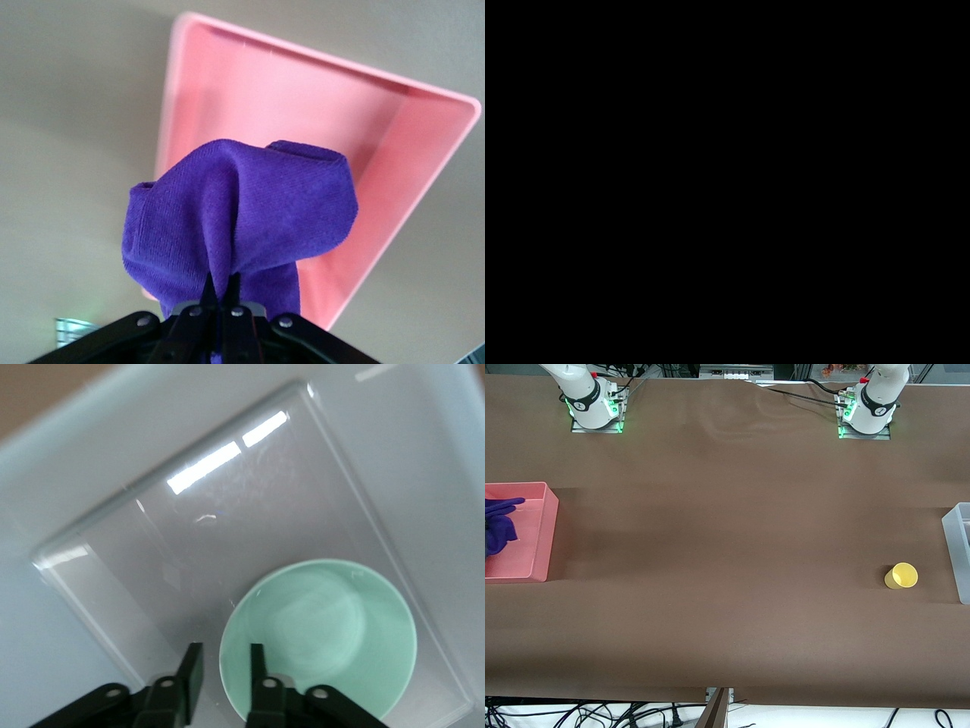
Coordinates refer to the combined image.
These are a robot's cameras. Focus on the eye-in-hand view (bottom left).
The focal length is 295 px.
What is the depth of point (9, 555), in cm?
19.0
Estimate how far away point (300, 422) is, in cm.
18.9
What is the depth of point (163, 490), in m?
0.191
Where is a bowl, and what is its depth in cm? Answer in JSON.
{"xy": [326, 645], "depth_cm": 21.5}
